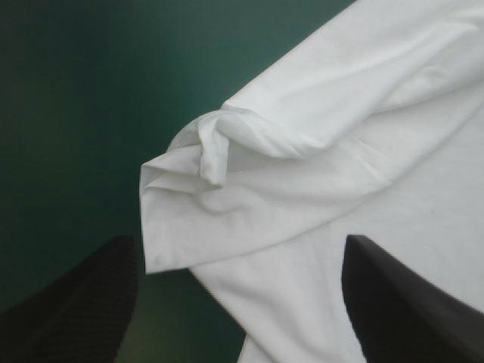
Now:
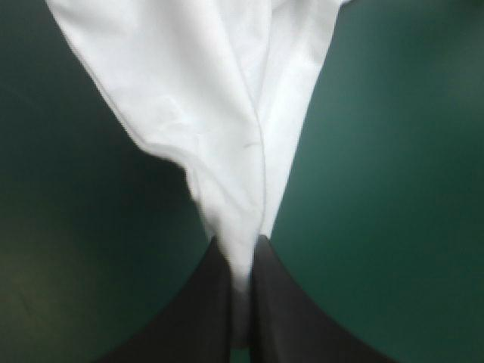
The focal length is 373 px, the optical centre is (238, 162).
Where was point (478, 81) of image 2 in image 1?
out of view
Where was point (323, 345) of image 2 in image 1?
on the gripper
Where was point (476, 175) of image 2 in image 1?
out of view
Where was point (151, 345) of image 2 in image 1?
on the gripper
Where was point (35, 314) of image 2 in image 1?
out of view
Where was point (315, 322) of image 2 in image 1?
on the gripper
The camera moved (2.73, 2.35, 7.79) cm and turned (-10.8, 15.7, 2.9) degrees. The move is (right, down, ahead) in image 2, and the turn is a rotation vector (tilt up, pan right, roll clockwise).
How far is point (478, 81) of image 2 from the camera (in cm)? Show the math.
In image 1: out of view, so can't triangulate
Estimated depth ≈ 26.3 cm
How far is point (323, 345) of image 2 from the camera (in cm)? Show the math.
In image 1: it moves with the camera, so can't triangulate
Estimated depth ≈ 6.3 cm
